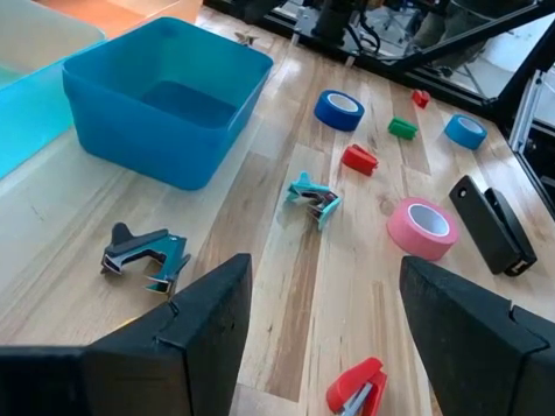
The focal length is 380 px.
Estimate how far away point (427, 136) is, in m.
0.57
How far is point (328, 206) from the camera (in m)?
0.33
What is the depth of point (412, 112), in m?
0.62
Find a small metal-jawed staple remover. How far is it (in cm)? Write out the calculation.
Pixel: (157, 245)
Edges: (110, 242), (180, 268)
Size in the image = √((180 - 110)² + (268 - 242)²) = 75 px
Real size ≈ 4.4 cm
Depth = focal length × real size / size in the image = 380 × 4.4 / 75 = 22.3 cm
